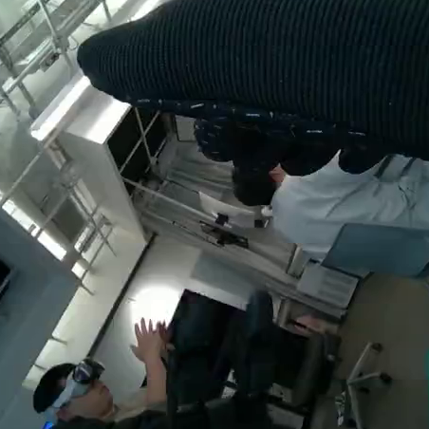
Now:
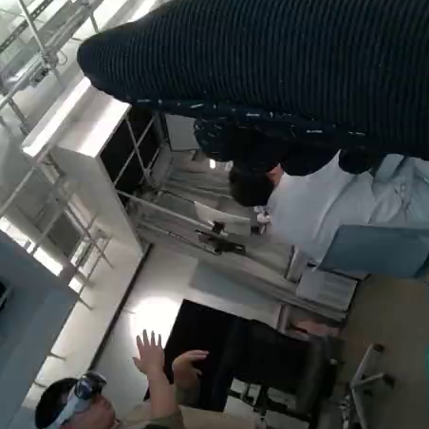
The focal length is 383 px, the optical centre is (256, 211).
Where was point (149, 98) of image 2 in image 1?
on the gripper
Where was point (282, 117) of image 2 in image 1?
on the gripper
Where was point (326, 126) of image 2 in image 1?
on the gripper
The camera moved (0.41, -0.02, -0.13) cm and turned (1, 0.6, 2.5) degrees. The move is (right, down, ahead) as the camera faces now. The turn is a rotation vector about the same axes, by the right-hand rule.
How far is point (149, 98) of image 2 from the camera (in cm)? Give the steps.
Same point in image 1: it moves with the camera, so can't triangulate
Depth ≈ 8.1 cm
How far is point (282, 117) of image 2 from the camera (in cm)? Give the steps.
Same point in image 1: it moves with the camera, so can't triangulate
Depth ≈ 7.3 cm
